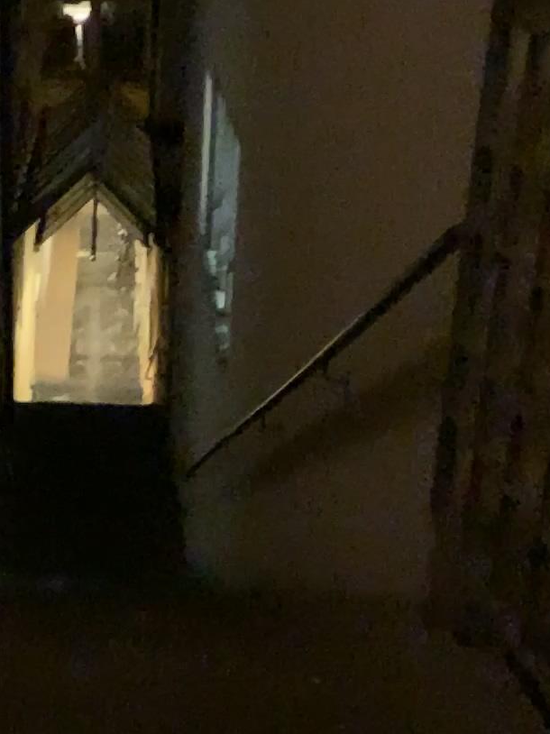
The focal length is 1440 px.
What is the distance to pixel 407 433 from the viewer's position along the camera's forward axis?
13.6 ft

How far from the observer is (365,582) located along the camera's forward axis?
13.8 ft

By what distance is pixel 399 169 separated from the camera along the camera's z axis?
13.6ft

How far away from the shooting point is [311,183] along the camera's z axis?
4549mm

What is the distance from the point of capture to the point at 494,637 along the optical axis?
2.64 meters

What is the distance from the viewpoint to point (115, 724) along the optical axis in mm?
2216

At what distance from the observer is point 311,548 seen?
443 cm

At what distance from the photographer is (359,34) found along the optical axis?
169 inches

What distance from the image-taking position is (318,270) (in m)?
4.53
